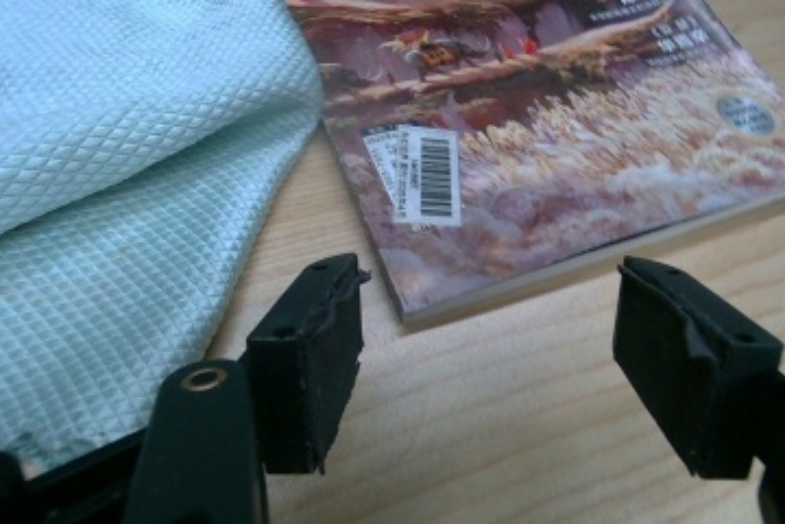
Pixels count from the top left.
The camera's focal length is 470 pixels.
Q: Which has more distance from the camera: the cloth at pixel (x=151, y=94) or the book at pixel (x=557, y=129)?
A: The book
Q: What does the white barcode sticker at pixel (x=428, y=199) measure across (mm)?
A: 19 mm
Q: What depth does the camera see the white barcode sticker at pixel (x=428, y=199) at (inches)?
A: 5.6 in
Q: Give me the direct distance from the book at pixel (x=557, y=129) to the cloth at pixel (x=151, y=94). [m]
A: 0.127 m
